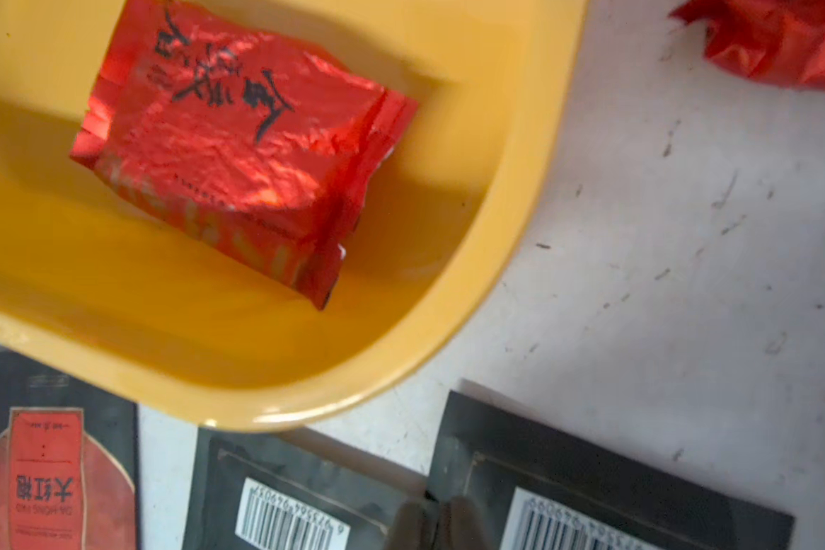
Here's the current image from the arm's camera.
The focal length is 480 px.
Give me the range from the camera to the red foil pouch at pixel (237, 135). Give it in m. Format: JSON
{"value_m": 0.118}

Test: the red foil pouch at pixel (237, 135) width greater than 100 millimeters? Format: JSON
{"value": false}

